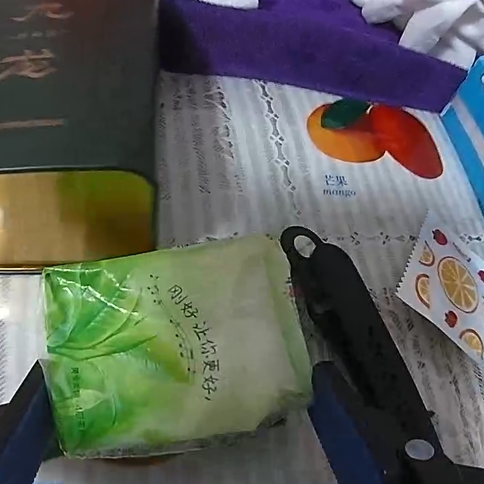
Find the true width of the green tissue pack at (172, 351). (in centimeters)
Best guess: 7.1 centimeters.
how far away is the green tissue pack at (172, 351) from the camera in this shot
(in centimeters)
10.6 centimeters from the camera.
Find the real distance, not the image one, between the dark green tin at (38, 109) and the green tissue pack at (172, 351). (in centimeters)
Around 7.3 centimeters.
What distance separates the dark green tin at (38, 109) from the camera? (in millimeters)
The dark green tin at (38, 109) sits about 99 millimeters away.
